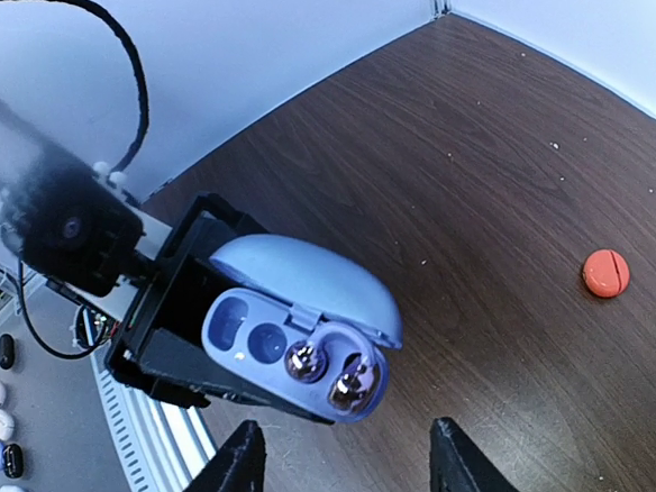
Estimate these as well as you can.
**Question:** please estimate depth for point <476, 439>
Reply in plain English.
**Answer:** Point <476, 439> sits about 0.286 metres away.

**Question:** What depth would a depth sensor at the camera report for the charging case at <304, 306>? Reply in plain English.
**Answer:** Somewhere near 0.100 metres.

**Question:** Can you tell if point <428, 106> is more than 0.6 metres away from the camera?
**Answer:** No.

